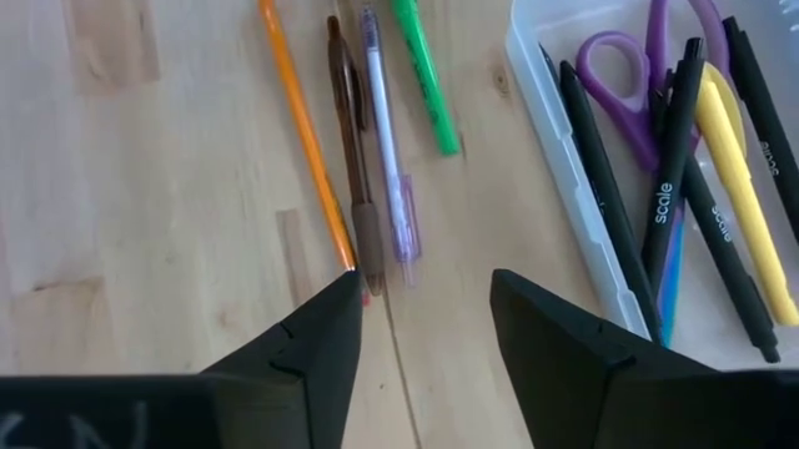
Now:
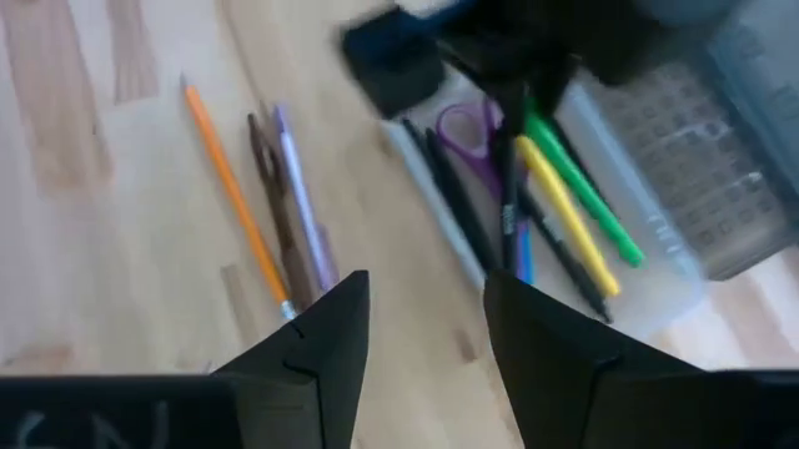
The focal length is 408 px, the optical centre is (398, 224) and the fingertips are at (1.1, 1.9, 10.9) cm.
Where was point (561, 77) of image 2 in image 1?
out of view
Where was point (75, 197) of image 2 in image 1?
[115, 101]
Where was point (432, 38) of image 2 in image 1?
out of view
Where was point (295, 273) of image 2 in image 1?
[365, 235]
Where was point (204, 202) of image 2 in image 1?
[264, 127]
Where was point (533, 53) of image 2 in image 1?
out of view
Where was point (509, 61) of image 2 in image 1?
out of view
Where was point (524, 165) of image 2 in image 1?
[698, 130]
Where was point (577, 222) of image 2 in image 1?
[759, 220]
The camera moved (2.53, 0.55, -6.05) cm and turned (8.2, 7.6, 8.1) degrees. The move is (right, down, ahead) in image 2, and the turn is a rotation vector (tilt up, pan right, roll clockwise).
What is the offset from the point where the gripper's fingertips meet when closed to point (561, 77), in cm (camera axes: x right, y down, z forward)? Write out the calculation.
Match in image 1: out of view, so can't triangulate
Depth ~ 20.5 cm
Right of the camera = (x - centre x) * depth / focal length = (561 - 398) * 20.5 / 408 = 8.2 cm
Down from the camera = (y - centre y) * depth / focal length = (77 - 224) * 20.5 / 408 = -7.4 cm
Offset = (right, down, depth) - fingertips = (8.2, -7.4, 20.5) - (1.1, 1.9, 10.9) = (7.1, -9.3, 9.6) cm
Between the fingers? no
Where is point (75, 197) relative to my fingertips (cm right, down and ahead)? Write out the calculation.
Match in image 1: (115, 101)
Lens distortion: small
Corrected for the turn = (115, 101) rotated by (-8.2, -7.6, -8.1) degrees = (24, 200)
Disparity in x = 24 - 75 = -51 px
Pixels from centre = 24 - 398 = -374 px
Depth = (focal length * move right - pixels from centre * move ahead) / disparity = (408 * 2.53 - (-374) * (-6.05)) / (-51) = (1032.24 - 2262.7) / (-51) = -1230.46 / (-51) = 24.1 cm
Right of the camera ~ -19.4 cm
Down from the camera ~ -1.6 cm
Offset = (right, down, depth) - fingertips = (-19.4, -1.6, 24.1) - (1.1, 1.9, 10.9) = (-20.5, -3.5, 13.2) cm
Between the fingers? no
